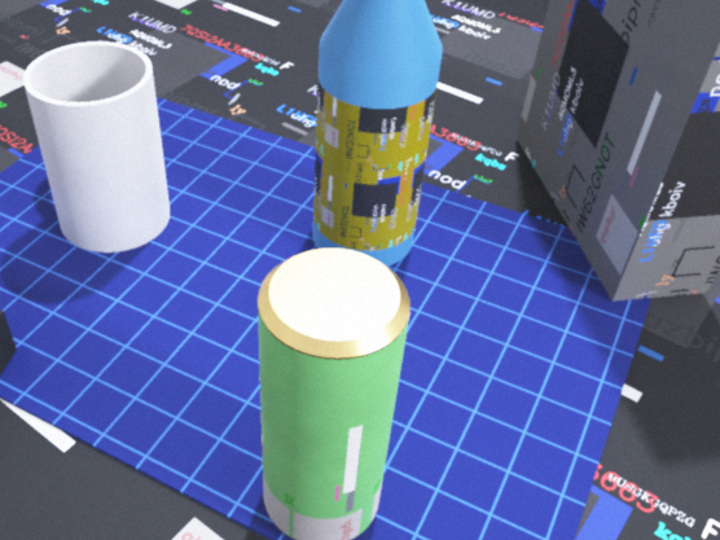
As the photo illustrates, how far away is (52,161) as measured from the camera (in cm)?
43.7

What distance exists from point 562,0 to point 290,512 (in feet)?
1.165

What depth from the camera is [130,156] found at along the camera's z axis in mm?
438

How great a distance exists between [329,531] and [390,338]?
0.115 m

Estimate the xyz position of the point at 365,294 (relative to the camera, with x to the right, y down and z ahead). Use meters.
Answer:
(0.002, 0.008, 0.273)

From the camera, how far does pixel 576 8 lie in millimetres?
488

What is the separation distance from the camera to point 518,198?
0.544 metres

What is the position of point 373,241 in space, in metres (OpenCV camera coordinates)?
(0.008, -0.017, 0.465)

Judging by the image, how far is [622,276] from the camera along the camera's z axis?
0.460 meters

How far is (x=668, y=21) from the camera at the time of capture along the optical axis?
399 millimetres

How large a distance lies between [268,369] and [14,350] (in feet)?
0.665

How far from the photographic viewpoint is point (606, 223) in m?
0.473

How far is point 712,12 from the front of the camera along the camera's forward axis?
36.7 centimetres

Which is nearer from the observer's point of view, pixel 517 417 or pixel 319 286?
pixel 319 286

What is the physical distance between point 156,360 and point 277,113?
0.257 m

